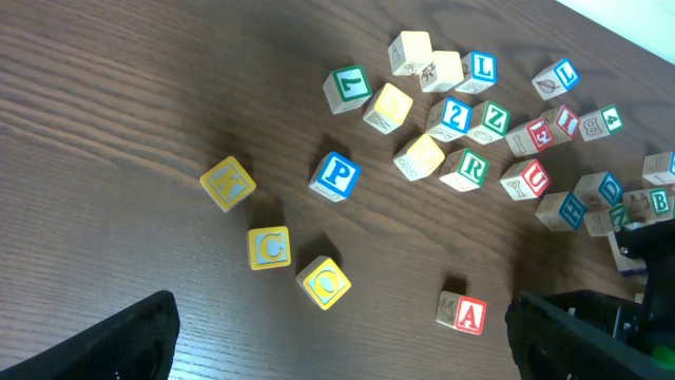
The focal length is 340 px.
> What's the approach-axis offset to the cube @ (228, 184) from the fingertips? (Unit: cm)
16
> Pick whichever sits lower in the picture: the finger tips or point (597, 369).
point (597, 369)
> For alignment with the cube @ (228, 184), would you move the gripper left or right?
left
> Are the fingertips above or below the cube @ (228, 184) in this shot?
below
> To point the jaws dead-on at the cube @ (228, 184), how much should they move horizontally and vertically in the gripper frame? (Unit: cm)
left: 8, then down: 4
